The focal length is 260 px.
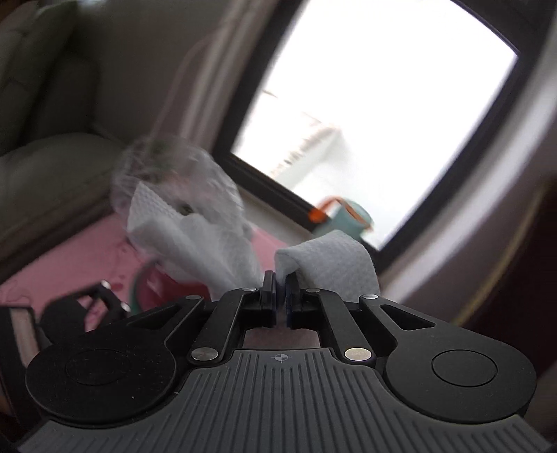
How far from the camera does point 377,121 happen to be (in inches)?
19.49

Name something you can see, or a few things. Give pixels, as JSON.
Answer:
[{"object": "bright window", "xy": [376, 115]}, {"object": "sofa", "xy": [45, 139]}]

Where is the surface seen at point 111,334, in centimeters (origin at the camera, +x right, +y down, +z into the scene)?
(-5.1, 3.1, 5.9)

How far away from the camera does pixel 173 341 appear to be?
0.065 m

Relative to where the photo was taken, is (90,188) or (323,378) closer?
(323,378)

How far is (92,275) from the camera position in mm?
267

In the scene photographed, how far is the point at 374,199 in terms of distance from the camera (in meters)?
0.547

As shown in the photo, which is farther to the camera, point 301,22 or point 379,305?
point 301,22

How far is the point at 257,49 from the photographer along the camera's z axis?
502 millimetres

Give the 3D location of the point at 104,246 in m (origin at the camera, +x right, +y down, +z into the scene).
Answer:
(-0.257, 0.028, 0.308)

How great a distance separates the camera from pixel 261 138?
601 millimetres

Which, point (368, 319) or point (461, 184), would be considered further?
point (461, 184)

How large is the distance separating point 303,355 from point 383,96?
1.820 feet

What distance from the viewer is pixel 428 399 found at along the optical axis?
0.131 feet

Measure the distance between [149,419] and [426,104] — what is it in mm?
599

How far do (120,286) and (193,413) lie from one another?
0.306 metres

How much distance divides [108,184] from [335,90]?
49.6 cm

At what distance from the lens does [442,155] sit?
1.506 feet
